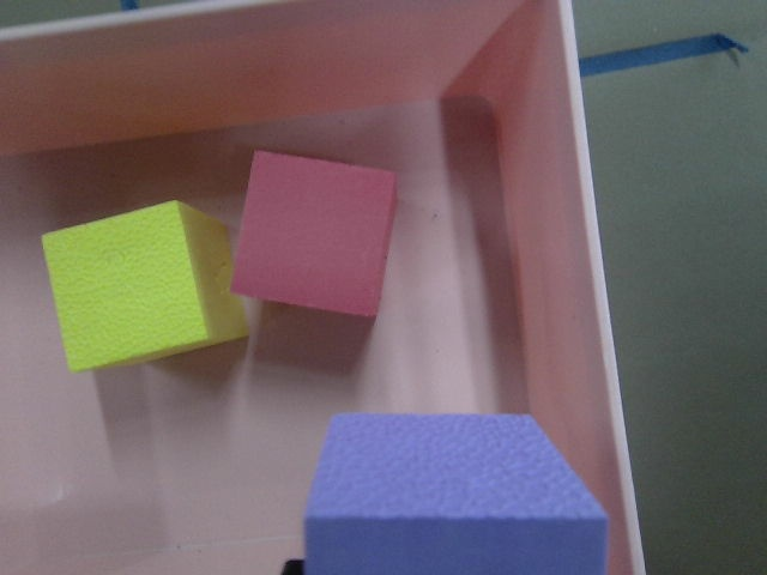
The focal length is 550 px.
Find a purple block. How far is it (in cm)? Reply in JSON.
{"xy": [416, 494], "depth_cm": 8.9}
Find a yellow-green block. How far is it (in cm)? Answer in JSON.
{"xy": [142, 276], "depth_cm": 23.3}
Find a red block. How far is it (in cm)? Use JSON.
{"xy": [318, 216], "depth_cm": 23.4}
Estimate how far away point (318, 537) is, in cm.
8.2
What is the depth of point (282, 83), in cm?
25.9
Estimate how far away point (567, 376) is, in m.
0.226
